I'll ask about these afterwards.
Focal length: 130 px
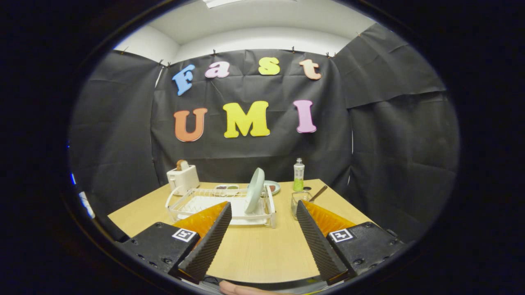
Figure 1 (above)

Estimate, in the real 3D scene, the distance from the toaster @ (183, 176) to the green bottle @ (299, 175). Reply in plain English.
About 25.1 in apart.
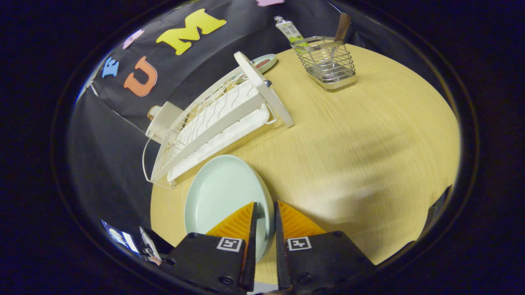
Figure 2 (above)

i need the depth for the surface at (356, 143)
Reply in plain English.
Close to 5.5 in.
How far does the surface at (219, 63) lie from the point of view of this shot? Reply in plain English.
It's about 20.0 in away.
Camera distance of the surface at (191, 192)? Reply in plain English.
About 8.7 in.
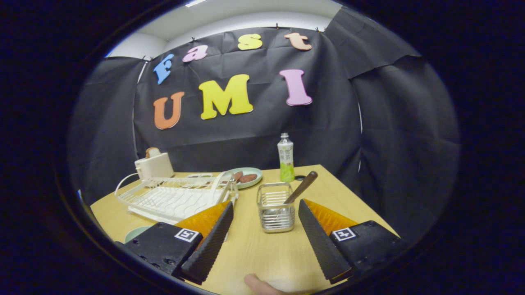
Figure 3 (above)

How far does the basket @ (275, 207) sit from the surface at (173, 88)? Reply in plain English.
~42.7 in
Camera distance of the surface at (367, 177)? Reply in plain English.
About 24.5 in from the camera.
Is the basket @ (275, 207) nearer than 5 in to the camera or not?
No.
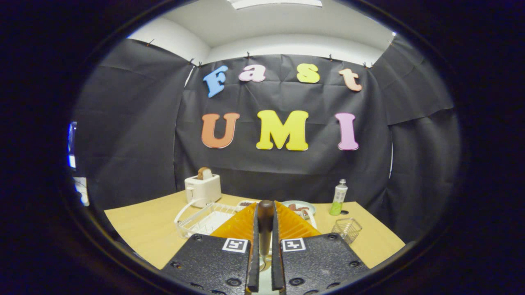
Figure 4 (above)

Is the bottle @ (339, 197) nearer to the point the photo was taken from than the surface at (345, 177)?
Yes.
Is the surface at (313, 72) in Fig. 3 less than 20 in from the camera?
No.
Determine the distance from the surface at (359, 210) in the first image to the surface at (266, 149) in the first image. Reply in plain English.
Around 37.4 in, point to point.
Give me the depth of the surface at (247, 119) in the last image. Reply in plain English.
That's 34.8 in.
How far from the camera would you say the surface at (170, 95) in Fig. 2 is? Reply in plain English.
The surface at (170, 95) in Fig. 2 sits about 23.7 in away.
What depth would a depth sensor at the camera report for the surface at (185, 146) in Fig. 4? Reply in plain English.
It's about 35.8 in away.
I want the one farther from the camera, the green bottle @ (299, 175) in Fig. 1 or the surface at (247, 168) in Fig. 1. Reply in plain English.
The surface at (247, 168) in Fig. 1 is further away.
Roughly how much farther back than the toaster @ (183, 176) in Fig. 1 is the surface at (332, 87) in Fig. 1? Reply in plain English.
Depth difference is 12.1 in.
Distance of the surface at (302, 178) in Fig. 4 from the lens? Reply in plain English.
That's 31.8 in.
